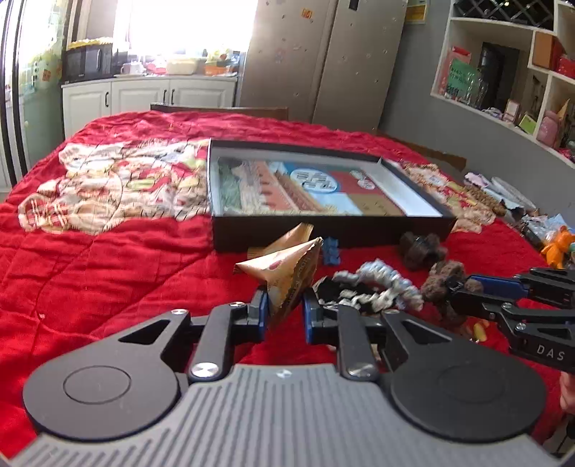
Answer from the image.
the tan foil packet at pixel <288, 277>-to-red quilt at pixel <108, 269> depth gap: 7 centimetres
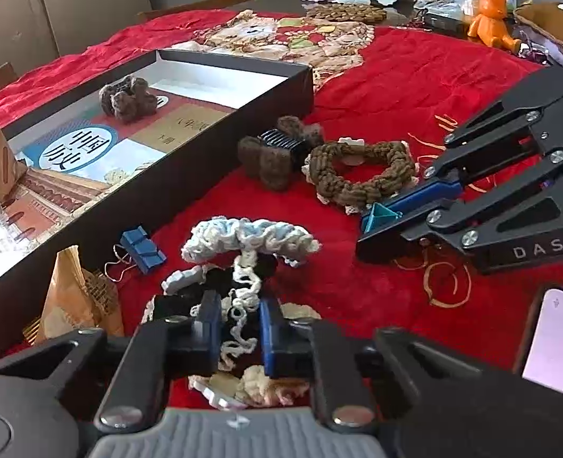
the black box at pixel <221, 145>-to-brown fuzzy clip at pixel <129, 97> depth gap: 7 centimetres
